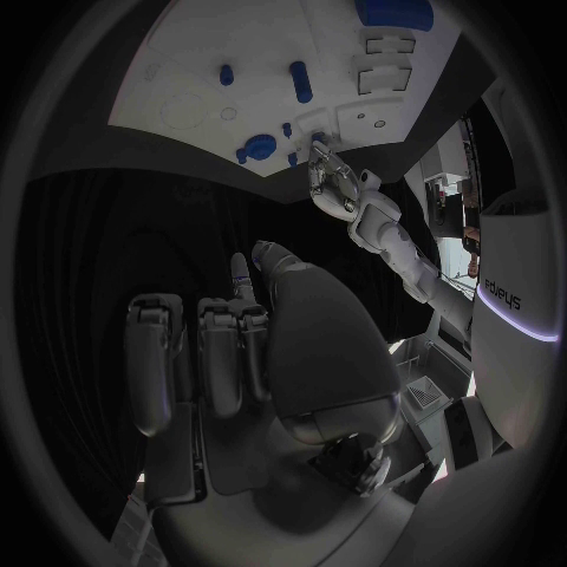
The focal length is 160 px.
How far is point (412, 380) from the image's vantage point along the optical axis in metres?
2.090

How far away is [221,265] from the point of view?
2.618 ft

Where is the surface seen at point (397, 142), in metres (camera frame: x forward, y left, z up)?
(0.257, -0.279, 0.268)

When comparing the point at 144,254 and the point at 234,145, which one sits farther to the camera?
the point at 144,254

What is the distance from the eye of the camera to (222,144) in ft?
0.775

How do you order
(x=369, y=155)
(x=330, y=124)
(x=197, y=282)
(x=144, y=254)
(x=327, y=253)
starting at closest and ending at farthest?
(x=330, y=124)
(x=369, y=155)
(x=144, y=254)
(x=197, y=282)
(x=327, y=253)

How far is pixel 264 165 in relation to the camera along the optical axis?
1.197ft

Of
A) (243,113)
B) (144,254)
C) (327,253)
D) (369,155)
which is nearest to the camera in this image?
(243,113)

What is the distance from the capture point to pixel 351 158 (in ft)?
1.228

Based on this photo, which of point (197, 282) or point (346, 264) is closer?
point (197, 282)

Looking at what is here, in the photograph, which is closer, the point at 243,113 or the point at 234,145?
the point at 243,113

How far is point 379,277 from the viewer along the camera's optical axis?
3.692ft

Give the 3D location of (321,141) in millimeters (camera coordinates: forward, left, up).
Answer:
(259, -82, 224)

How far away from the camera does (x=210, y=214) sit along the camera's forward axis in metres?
0.712

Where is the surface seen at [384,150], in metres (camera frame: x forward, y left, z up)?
(0.310, -0.276, 0.281)

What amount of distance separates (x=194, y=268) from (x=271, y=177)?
1.593 feet

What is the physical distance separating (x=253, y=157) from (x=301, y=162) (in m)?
0.159

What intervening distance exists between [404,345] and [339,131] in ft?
10.309

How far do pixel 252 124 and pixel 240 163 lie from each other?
83 mm

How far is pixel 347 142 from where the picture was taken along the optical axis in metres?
0.280

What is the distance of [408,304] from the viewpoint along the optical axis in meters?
1.208

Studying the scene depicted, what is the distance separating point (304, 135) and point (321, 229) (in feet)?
2.756

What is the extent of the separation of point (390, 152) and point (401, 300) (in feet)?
4.138
